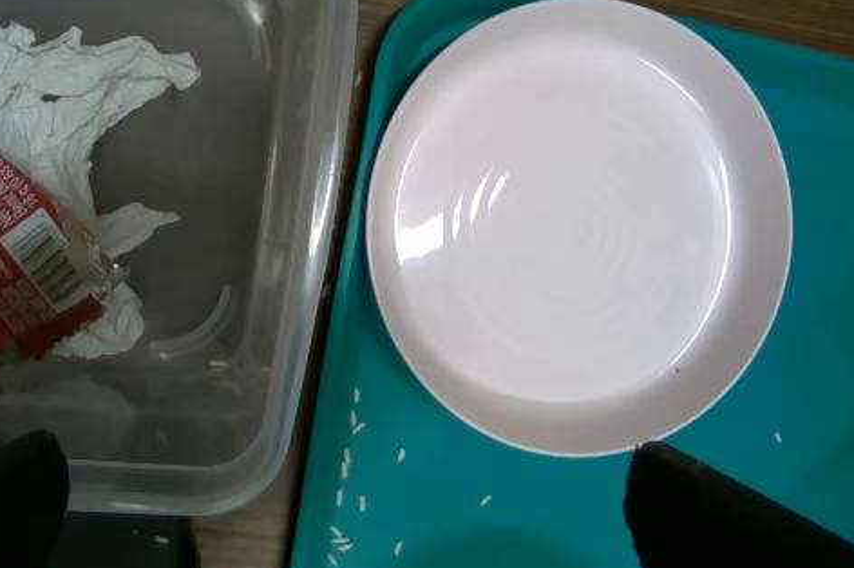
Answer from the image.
How far in the gripper's pointing direction does the plate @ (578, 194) lie beyond the fingertips? Reply in plain English.
The forward distance from the fingertips along the tool axis to the plate is 17.5 cm.
how much to nudge the hand left or right for the teal tray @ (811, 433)
Reply in plain English.
In the left-right direction, the teal tray is displaced from the claw by 22.7 cm right.
How far do I need to slide sideways to line up with the plate? Reply in plain English.
The lateral move that lines the hand up with the plate is 10.2 cm right.
Compute the distance along the gripper's forward axis from the finger tips to the teal tray. Reply in plain English.
The axial distance from the jaws to the teal tray is 14.8 cm.
